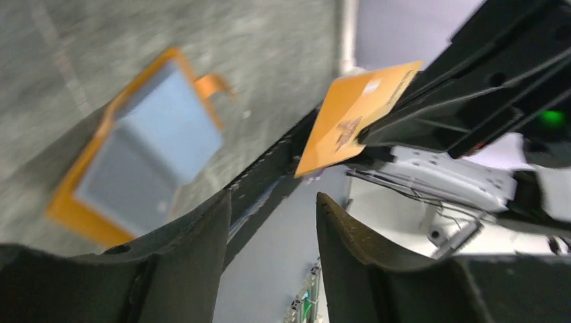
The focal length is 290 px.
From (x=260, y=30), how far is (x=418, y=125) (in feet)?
0.75

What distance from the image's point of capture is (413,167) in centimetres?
47.1

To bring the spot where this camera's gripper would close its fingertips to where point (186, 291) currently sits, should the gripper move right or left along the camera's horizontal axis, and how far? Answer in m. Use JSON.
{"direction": "left", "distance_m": 0.021}

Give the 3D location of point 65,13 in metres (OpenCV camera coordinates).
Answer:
(-0.131, -0.089, 0.172)

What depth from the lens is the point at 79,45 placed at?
183 millimetres

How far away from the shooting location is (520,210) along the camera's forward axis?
43.9 cm

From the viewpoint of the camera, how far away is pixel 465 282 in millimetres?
32

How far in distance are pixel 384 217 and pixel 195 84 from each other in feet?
3.50

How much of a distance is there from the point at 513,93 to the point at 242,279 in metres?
0.43

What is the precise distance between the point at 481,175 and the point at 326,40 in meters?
0.34

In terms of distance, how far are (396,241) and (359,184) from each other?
0.31 m

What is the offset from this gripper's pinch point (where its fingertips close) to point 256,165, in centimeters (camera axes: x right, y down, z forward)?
(-3.4, -1.5, 26.6)

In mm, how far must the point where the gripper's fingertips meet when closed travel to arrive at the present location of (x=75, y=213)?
123

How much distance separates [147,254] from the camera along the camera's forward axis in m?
0.07

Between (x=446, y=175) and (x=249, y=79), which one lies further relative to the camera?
(x=446, y=175)

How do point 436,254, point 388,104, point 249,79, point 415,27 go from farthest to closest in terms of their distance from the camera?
point 436,254
point 415,27
point 249,79
point 388,104

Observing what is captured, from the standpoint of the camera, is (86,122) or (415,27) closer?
(86,122)

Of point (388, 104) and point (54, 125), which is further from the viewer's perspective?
point (54, 125)

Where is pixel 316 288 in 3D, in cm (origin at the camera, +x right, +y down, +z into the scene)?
(10.3, 40.8, 94.5)

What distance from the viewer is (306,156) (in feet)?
0.55

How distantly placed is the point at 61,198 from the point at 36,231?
4.9 cm

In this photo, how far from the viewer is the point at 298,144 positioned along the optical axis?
500 mm

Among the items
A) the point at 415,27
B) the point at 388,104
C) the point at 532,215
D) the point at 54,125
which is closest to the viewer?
the point at 388,104

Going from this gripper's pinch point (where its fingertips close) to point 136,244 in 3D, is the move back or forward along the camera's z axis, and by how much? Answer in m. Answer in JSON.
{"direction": "back", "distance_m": 0.069}

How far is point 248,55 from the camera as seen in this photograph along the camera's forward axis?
1.089 feet

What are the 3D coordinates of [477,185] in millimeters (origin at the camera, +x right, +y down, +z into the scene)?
(307, 35, 459)

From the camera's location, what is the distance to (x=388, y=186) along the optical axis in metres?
0.85
